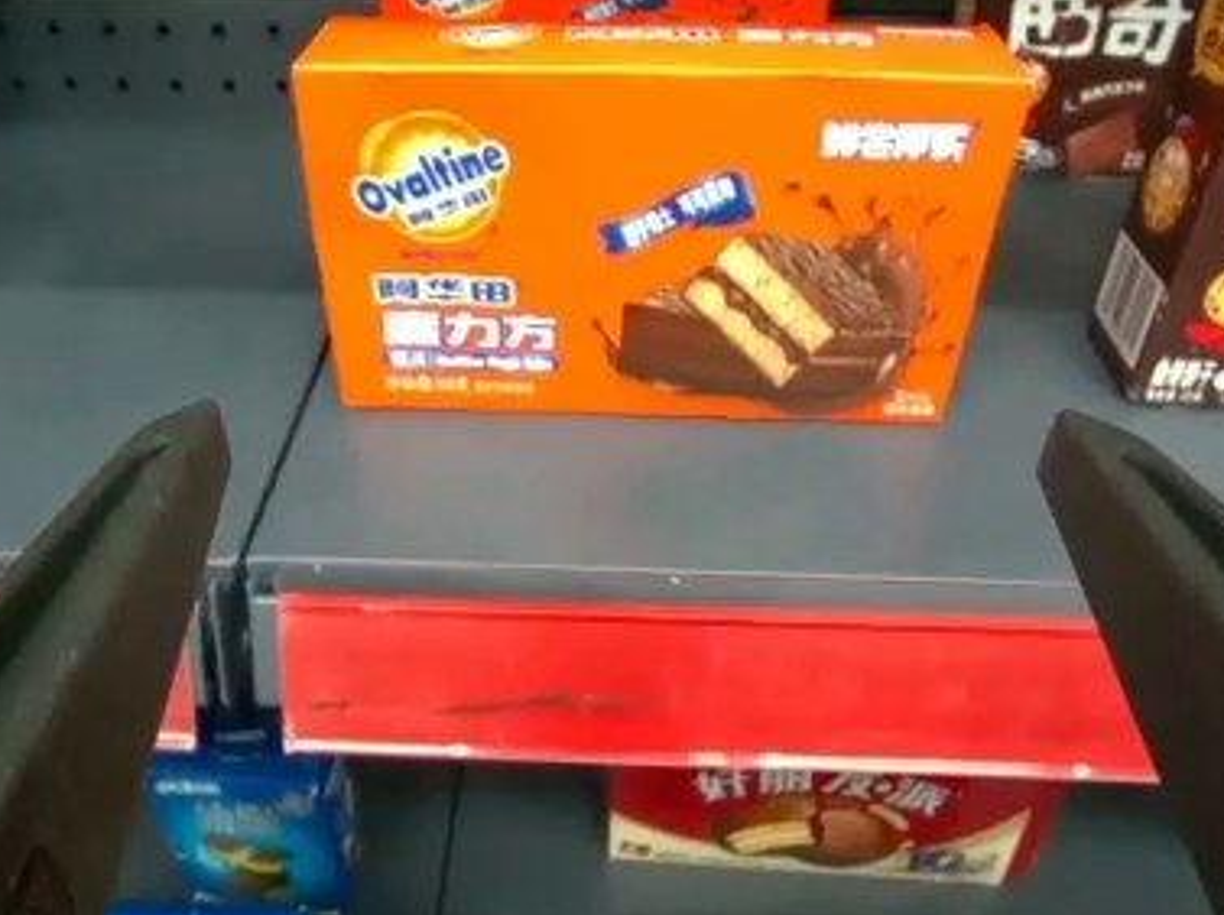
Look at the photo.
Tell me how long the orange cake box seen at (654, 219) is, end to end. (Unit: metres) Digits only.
0.166

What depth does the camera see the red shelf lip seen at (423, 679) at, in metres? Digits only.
0.251

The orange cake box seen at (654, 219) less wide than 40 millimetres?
No

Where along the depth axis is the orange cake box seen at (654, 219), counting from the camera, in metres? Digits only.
0.257

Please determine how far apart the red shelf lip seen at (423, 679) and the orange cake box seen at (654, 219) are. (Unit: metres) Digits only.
0.123

